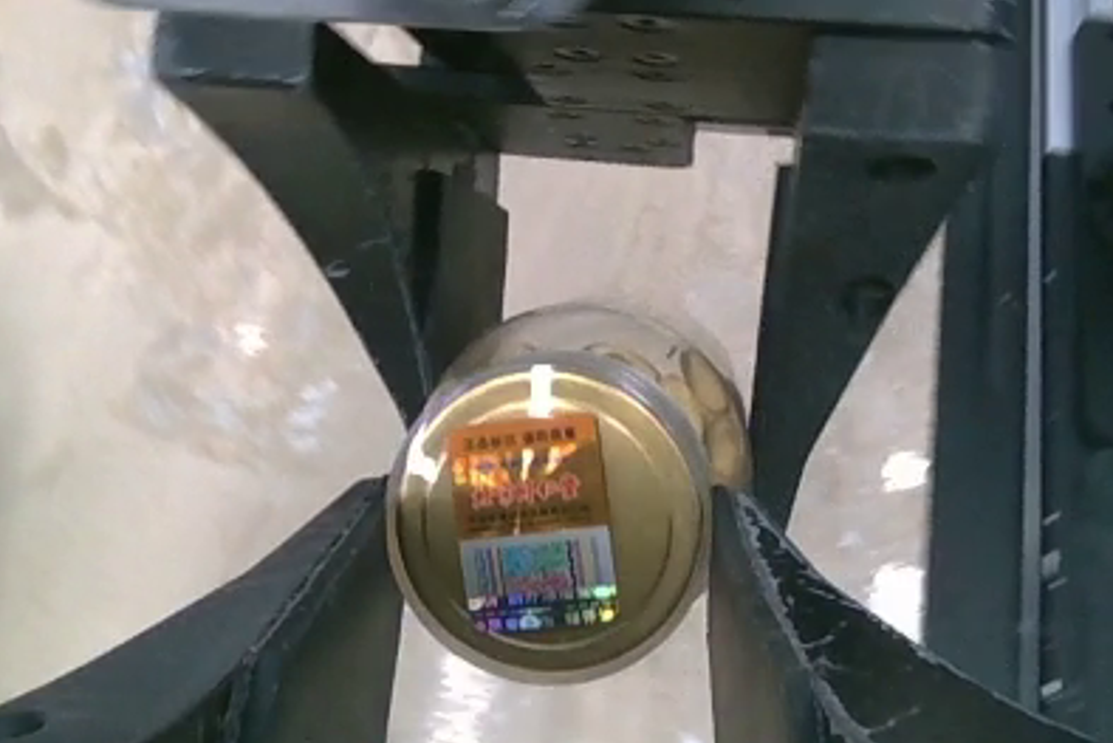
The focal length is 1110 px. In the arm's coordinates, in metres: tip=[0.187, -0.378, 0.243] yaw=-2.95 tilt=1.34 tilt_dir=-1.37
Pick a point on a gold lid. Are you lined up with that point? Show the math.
Gold lid: at (552, 495)
Going straight down, the gripper lands at: (556, 518)
Gap right in the image ≈ 0.000 m
Gap up in the image ≈ -0.003 m
Image right, in the arm's axes = (cos(yaw), sin(yaw)) = (cos(-2.95), sin(-2.95)) = (-0.982, -0.190)
Image up, in the arm's axes = (-sin(yaw), cos(yaw)) = (0.190, -0.982)
Move = gap right · image right + gap up · image up = 0.000 · (-0.982, -0.190) + (-0.003) · (0.190, -0.982) = (-0.001, 0.003) m
Goal = tip + move = (0.187, -0.378) + (-0.001, 0.003) = (0.186, -0.375) m
Length of the move = √((-0.001)² + 0.003²) = 0.003 m
Lined up (within 0.02 m)? 0.003 < 0.02, so yes
